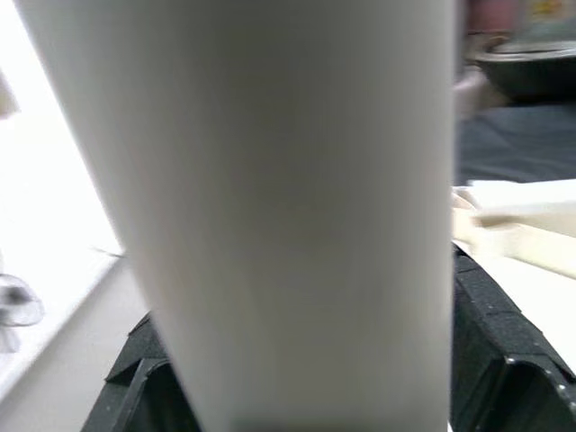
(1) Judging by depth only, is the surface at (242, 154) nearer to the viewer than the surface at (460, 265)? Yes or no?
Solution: yes
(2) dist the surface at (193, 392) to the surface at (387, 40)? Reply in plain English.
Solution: Approximately 6.1 cm.
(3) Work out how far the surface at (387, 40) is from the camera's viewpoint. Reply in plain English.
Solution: About 3.9 cm.
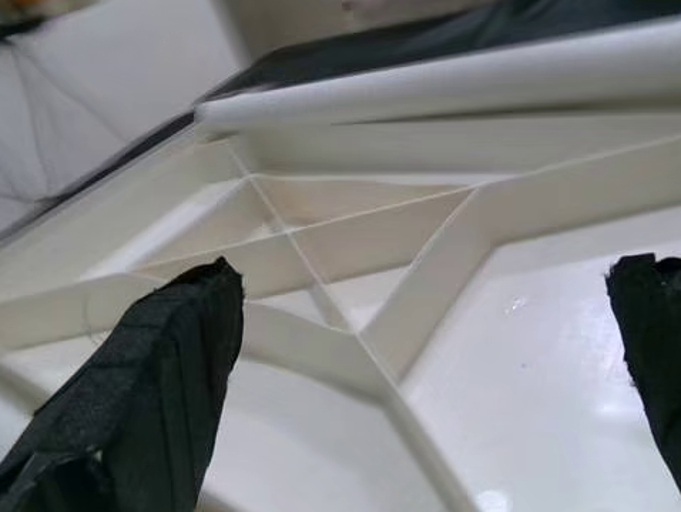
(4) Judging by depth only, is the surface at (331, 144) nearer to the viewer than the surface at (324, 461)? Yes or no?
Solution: no
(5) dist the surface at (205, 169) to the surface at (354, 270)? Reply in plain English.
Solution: Approximately 21.9 cm.
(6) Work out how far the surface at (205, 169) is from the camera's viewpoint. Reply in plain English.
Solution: About 43.0 cm.
